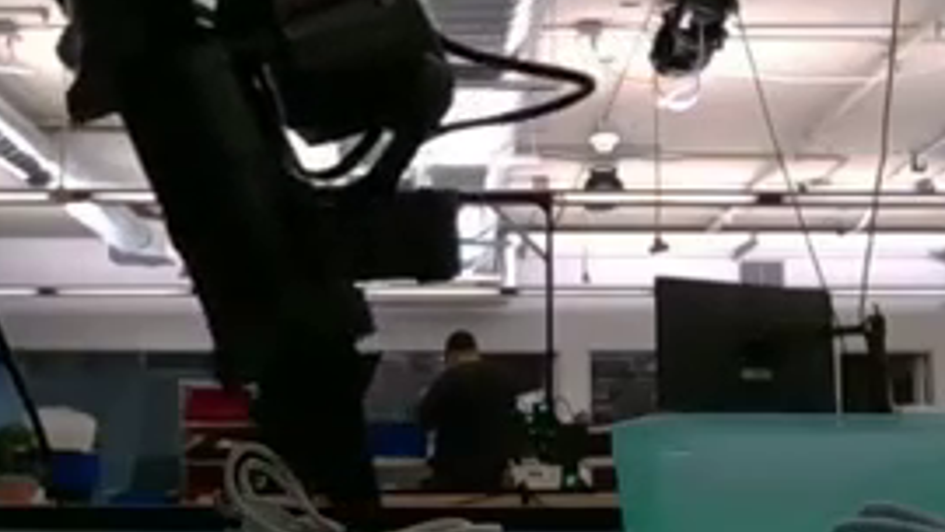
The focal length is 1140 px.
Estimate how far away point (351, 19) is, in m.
0.47
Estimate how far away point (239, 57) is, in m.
0.46
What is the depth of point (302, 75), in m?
0.46
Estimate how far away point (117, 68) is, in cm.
44.9
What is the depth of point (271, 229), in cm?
45.3
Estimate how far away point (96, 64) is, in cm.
44.9
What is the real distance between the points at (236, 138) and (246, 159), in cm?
0.9
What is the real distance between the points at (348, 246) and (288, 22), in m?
0.10
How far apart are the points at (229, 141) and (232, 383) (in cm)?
11.3
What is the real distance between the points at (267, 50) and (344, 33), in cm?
3.3
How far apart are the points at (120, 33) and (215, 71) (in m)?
0.05
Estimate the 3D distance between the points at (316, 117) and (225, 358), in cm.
14.4
